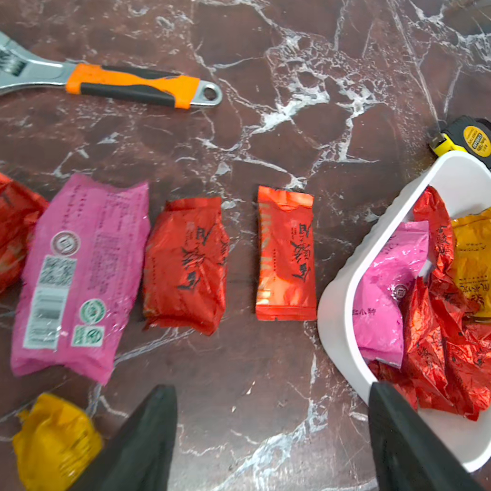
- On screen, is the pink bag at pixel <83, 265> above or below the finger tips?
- above
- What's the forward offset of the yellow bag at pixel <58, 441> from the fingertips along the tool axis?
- 1.3 inches
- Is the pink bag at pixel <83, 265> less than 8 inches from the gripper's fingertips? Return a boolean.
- true
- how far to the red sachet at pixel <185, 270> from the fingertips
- 5.3 inches
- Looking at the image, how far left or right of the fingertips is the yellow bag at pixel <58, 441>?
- left: 4.2 inches
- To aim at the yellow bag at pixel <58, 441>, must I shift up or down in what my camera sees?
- down
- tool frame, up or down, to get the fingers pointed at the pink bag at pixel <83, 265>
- down
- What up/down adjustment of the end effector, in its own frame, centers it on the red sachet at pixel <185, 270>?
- down: 1.6 inches
